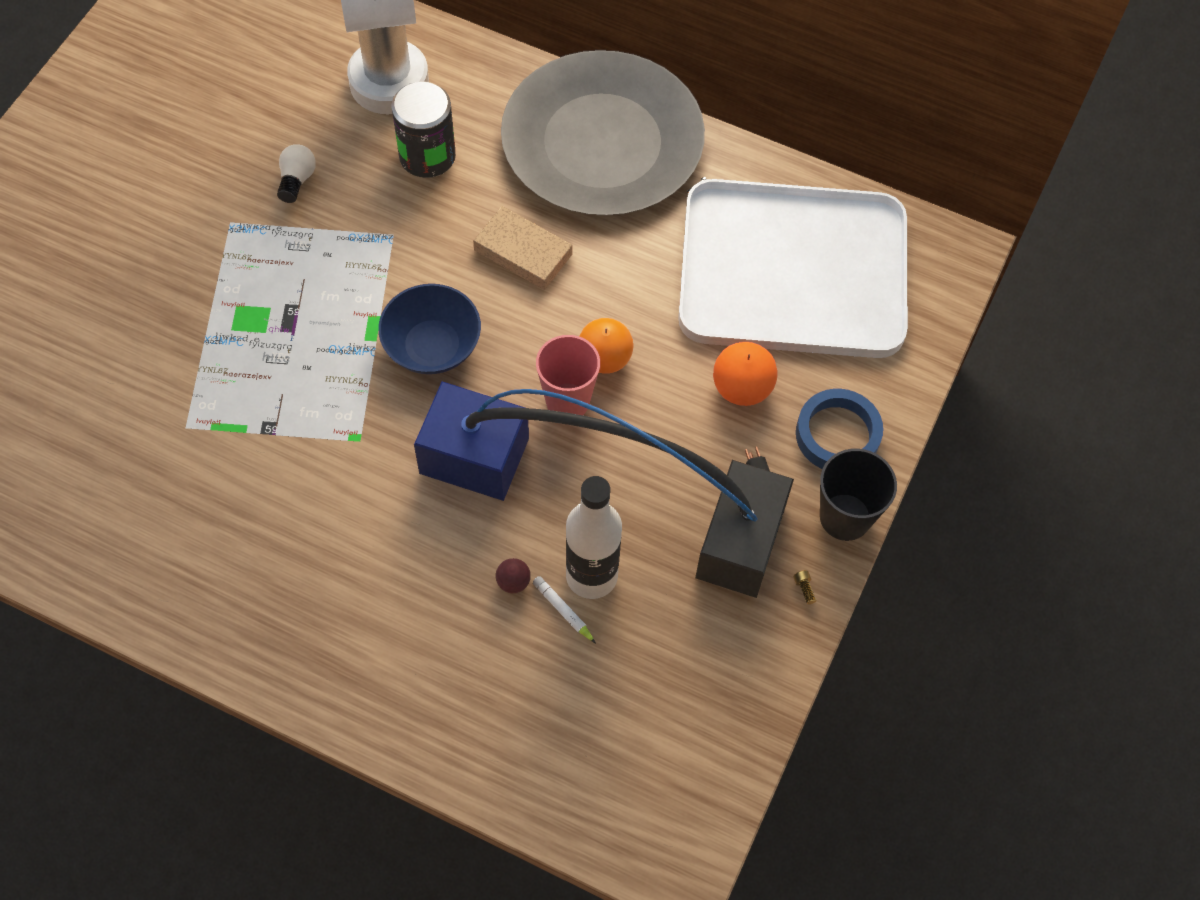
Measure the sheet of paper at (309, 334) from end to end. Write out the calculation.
Real span: about 21.0 cm
Endpoints: (209, 318), (375, 345)
Span in the image = sqrt((375 - 209)^2 + (345 - 318)^2) = 168 px
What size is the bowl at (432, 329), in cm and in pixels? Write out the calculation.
Real span: about 12.3 cm
Endpoints: (378, 329), (480, 329)
Span in the image = 480 - 378 = 102 px
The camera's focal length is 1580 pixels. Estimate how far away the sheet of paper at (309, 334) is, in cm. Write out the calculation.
Distance = focal length * real span / span in the image = 1580 * 21.0 / 168 = 197.5 cm
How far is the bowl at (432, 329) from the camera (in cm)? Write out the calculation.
Distance = focal length * real span / span in the image = 1580 * 12.3 / 102 = 190.5 cm
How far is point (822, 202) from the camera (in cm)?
204.7
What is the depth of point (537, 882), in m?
2.42
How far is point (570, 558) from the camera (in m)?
1.73
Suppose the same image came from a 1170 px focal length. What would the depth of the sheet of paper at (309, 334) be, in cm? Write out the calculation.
Distance = focal length * real span / span in the image = 1170 * 21.0 / 168 = 146.2 cm
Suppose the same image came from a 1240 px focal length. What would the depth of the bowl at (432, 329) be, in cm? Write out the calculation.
Distance = focal length * real span / span in the image = 1240 * 12.3 / 102 = 149.5 cm
